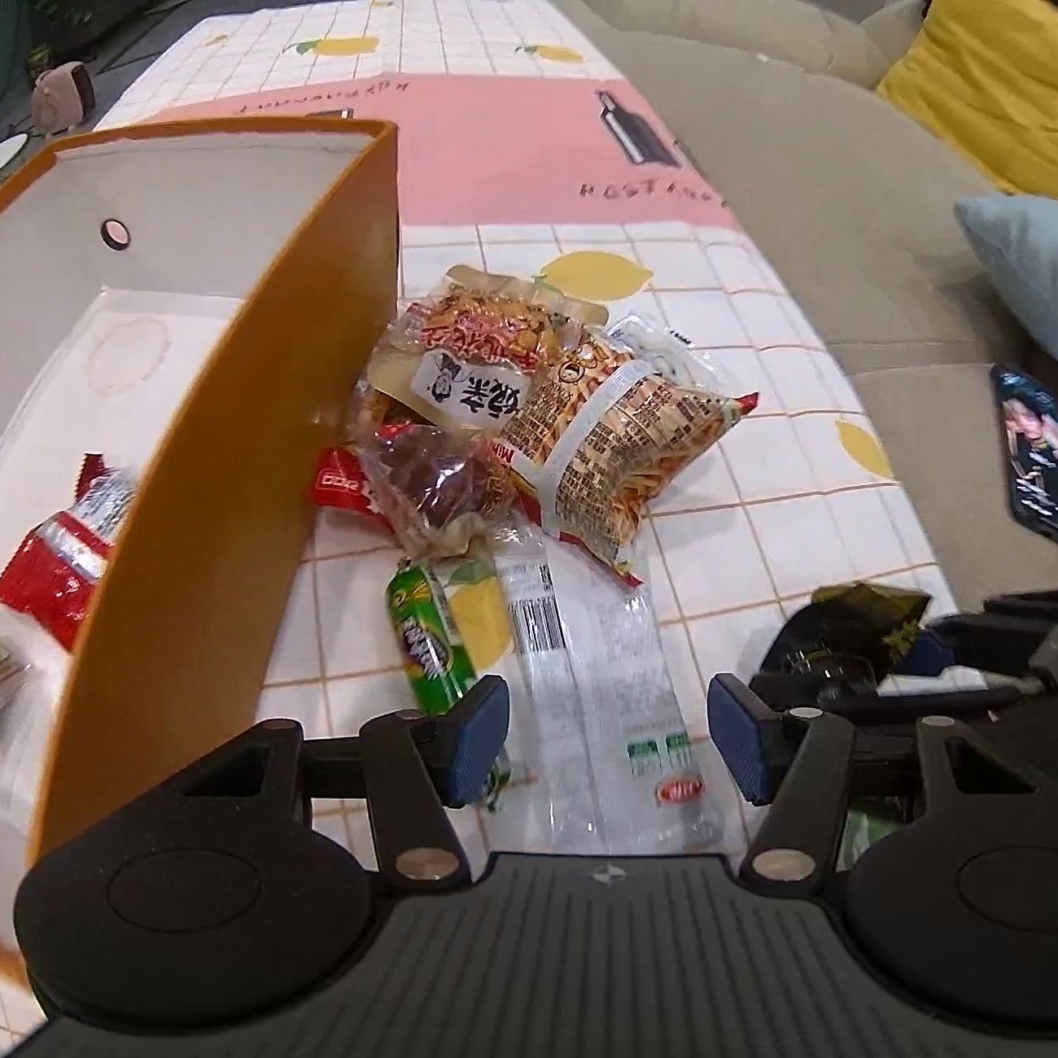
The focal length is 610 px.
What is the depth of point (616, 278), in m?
0.34
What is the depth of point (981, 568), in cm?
31.1
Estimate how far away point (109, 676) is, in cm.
9.7
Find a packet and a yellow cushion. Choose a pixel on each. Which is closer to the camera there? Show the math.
Packet: pixel (602, 431), depth ≈ 21.2 cm
Yellow cushion: pixel (1041, 111), depth ≈ 55.0 cm
Depths: 21.2 < 55.0
Closer: packet
